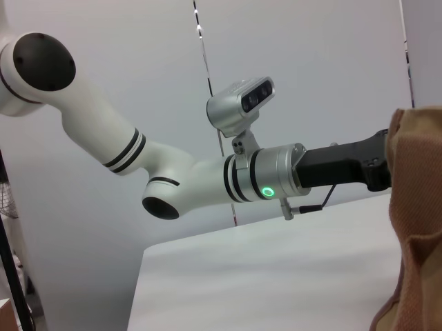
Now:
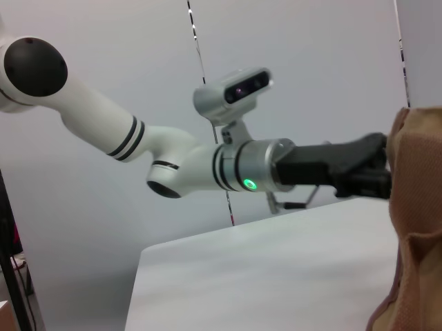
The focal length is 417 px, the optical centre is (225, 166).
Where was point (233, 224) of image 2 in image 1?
[235, 224]
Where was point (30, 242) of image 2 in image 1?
[34, 243]
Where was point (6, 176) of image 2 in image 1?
[9, 176]
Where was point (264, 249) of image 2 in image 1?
[267, 251]
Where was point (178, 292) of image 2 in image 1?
[181, 293]
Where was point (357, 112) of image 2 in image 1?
[361, 113]
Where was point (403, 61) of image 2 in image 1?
[408, 62]
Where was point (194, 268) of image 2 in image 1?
[197, 269]
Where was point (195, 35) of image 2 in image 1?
[200, 35]
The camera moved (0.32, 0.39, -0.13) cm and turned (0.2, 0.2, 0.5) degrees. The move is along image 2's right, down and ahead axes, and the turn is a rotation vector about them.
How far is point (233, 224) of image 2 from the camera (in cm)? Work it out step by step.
In image 1: (235, 224)
Lens distortion: small
Without the rotation = (235, 224) rotated by (-0.2, -0.2, -0.5) degrees = (234, 225)
Parallax in x = 234 − 233 = 1 px, too small to triangulate
Depth by eye ≈ 85.1 cm
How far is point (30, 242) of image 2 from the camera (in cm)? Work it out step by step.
In image 1: (34, 243)
Lens distortion: small
Without the rotation = (34, 243) rotated by (-0.2, -0.2, -0.5) degrees = (33, 246)
Parallax in y = 246 − 242 = 4 px, too small to triangulate
Depth by eye ≈ 79.9 cm
